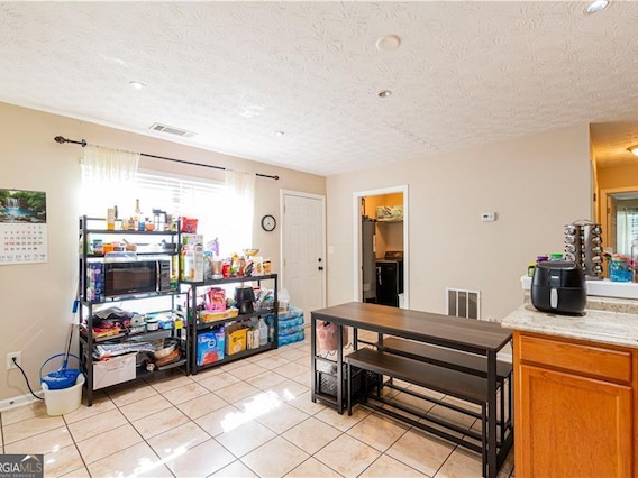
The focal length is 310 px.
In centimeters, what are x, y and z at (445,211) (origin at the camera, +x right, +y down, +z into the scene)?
(164, -35, 399)

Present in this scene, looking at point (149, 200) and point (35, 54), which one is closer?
point (35, 54)

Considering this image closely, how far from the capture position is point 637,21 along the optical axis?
1559mm

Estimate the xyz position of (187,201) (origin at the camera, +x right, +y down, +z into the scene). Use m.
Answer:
(-1.53, -0.44, 3.73)

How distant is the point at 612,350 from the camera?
129cm

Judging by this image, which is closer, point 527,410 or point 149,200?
point 527,410

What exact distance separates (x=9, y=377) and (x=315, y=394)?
247 cm

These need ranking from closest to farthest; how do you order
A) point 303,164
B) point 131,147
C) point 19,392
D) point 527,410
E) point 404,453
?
point 527,410
point 404,453
point 19,392
point 131,147
point 303,164

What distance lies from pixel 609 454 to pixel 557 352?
454 mm

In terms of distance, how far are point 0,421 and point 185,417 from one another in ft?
4.46

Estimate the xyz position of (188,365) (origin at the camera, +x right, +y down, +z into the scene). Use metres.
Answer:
(-1.29, 1.26, 3.19)

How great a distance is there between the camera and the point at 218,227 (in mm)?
4002

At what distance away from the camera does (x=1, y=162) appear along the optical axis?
8.58 ft

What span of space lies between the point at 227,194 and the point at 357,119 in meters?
1.98

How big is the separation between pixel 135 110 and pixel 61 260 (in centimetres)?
148

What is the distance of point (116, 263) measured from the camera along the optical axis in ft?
9.32

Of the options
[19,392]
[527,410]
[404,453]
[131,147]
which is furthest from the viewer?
[131,147]

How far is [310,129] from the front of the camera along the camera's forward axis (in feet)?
10.4

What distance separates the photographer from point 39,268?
278 centimetres

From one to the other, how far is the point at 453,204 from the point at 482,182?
43 centimetres

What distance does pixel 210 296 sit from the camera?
11.3 ft

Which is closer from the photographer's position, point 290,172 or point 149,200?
point 149,200

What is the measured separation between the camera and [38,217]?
109 inches
